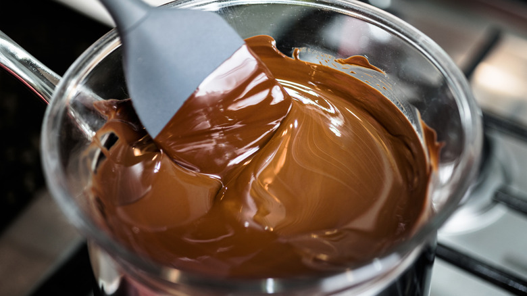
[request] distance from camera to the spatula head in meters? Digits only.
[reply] 0.358
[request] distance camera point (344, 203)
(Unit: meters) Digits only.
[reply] 0.359
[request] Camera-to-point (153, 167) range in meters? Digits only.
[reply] 0.366
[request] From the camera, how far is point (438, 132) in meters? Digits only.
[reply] 0.367
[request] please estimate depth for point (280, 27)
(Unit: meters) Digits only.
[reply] 0.404
